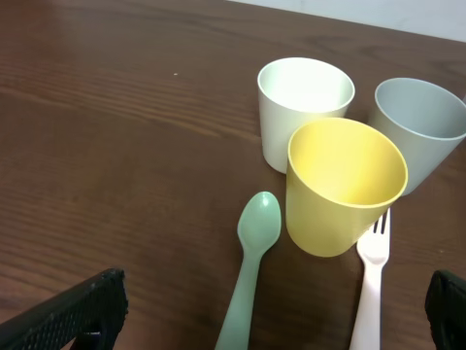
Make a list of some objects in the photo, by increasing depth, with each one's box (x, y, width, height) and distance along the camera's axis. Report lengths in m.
1. green spoon: [216, 192, 66, 158], 0.248 m
2. white fork: [350, 208, 40, 142], 0.248 m
3. yellow cup: [285, 118, 123, 139], 0.249 m
4. white cup: [257, 57, 98, 116], 0.289 m

